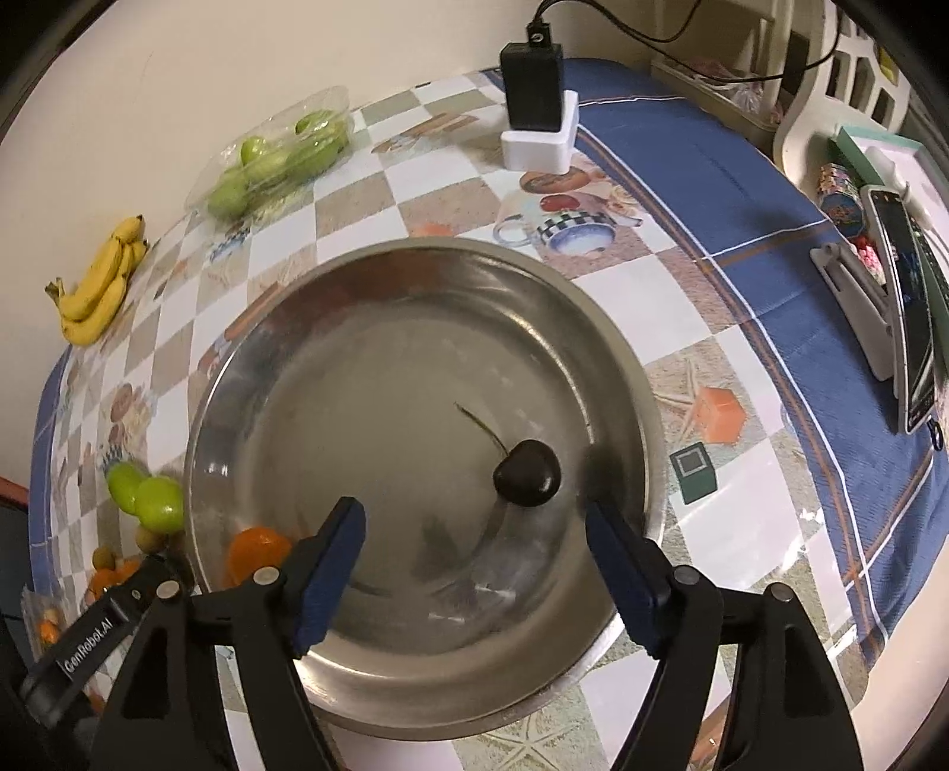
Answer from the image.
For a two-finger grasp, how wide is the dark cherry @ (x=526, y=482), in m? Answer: 0.03 meters
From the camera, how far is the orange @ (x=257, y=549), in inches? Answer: 5 inches
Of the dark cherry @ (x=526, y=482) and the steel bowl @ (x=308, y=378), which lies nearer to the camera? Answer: the dark cherry
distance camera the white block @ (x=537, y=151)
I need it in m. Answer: 0.21 meters
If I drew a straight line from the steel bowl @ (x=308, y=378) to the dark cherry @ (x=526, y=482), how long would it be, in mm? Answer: 136 millimeters
